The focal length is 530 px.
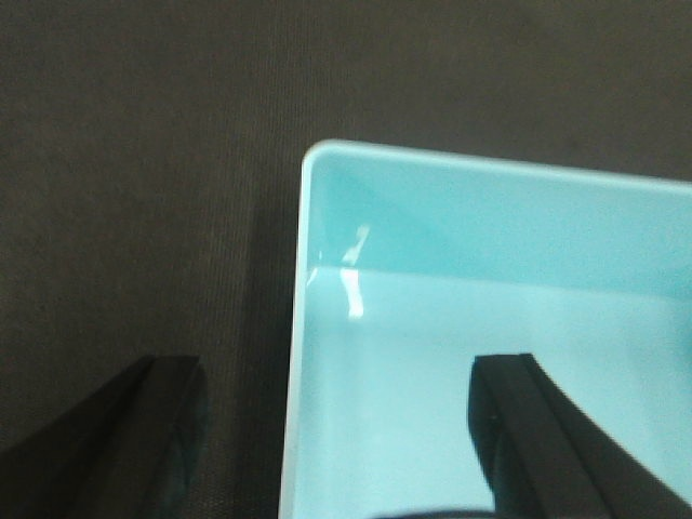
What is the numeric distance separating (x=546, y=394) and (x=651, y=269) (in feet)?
0.795

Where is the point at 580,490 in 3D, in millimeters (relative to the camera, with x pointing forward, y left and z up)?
(73, -33, -34)

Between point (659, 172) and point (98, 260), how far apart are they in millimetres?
371

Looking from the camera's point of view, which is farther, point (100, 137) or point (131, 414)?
point (100, 137)

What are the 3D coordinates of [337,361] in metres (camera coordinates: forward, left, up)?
(0.278, -0.002, -0.065)

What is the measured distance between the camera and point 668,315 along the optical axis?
0.327 m

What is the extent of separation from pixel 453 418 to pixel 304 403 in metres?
0.077

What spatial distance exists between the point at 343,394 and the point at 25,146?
0.735 feet

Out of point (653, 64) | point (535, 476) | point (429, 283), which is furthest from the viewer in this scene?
point (653, 64)

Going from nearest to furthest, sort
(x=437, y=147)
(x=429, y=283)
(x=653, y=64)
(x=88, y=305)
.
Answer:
(x=88, y=305), (x=429, y=283), (x=437, y=147), (x=653, y=64)

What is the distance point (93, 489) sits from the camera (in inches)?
2.88

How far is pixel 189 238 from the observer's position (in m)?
0.295

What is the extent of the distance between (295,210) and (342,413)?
0.118 metres

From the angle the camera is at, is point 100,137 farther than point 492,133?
No

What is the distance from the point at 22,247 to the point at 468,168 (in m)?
0.226

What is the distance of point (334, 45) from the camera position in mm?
384

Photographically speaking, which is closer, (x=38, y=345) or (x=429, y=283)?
(x=38, y=345)

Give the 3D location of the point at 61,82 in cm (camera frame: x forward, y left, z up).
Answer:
(32.9, 16.7, 9.4)

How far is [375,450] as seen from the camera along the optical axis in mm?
262

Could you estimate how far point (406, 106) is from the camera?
0.369 m

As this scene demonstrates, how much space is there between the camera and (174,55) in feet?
1.163

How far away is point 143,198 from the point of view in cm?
30.2

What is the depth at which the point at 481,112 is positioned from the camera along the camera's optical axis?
1.241ft
